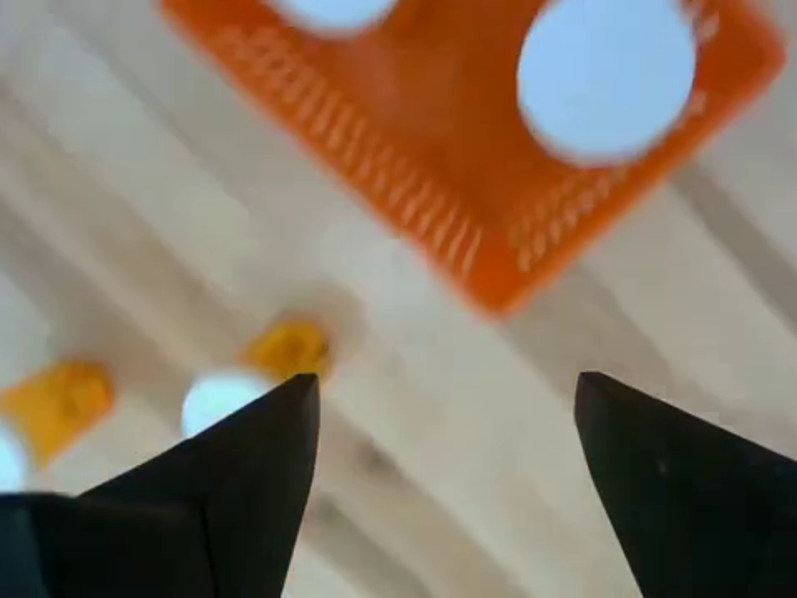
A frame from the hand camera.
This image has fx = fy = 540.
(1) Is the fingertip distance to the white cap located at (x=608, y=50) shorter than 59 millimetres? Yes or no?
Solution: no
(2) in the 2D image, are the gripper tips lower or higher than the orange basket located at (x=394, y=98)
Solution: lower
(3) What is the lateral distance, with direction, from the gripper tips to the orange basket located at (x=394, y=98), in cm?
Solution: left 1.5
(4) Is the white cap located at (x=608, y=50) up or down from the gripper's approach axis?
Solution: up
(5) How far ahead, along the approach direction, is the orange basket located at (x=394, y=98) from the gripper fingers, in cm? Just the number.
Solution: 13.2
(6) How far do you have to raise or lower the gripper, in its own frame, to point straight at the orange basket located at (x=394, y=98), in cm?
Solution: up 5.9
